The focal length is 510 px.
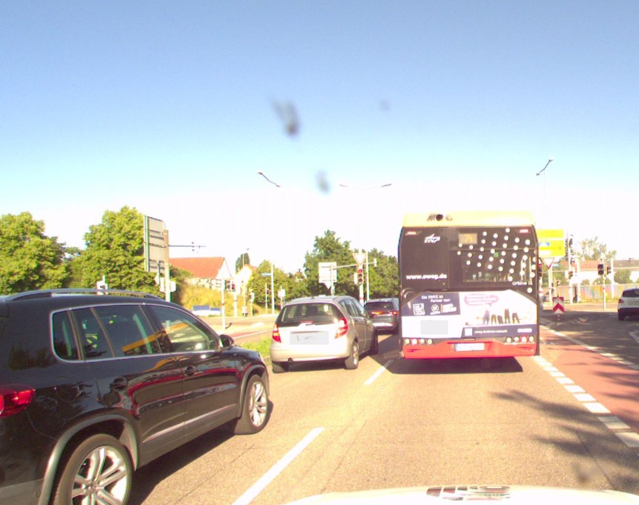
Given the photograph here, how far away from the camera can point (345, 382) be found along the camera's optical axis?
9.26m

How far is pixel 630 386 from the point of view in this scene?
692 cm

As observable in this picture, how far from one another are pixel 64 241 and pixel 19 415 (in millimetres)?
81998

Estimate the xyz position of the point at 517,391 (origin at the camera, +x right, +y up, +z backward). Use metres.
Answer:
(3.00, -2.09, -7.22)

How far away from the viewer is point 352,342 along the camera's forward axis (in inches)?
422

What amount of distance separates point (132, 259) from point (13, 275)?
36.4ft

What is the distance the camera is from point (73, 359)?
394cm

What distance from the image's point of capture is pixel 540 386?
7.53 metres

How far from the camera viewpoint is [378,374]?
31.8ft

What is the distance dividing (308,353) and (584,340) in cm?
894

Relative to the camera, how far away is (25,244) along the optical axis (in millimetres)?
67000

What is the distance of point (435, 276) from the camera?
29.2ft

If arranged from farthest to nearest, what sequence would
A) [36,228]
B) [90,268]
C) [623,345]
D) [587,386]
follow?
[36,228], [90,268], [623,345], [587,386]

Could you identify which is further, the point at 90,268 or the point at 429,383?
the point at 90,268

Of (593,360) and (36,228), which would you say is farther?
(36,228)

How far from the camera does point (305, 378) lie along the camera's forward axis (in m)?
10.3

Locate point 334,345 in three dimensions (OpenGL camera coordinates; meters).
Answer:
(0.38, -1.89, -10.66)

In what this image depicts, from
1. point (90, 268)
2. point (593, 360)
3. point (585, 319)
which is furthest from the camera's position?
point (90, 268)

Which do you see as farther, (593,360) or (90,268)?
(90,268)

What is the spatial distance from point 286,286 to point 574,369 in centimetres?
6758

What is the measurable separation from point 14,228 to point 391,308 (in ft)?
189

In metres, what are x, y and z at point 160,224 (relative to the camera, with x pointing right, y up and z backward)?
(-9.42, 1.68, -37.00)

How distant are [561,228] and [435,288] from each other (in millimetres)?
22774
